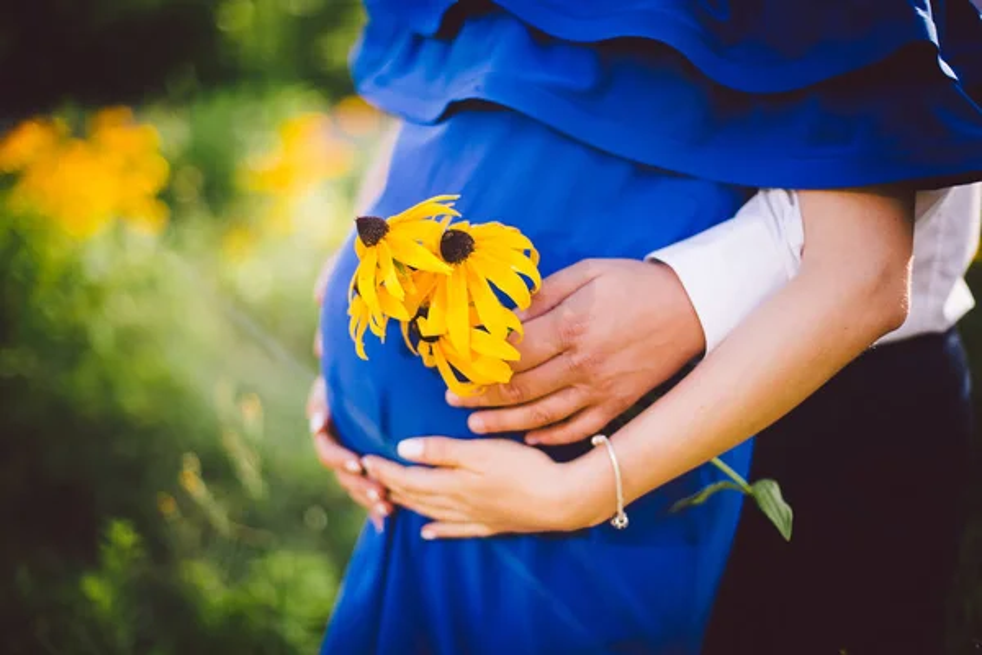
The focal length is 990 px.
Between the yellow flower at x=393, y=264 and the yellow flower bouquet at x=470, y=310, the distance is six centimetres.
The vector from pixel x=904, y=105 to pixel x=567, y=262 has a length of twenty-five centimetres.
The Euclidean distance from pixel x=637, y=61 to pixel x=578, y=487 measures thirty centimetres.
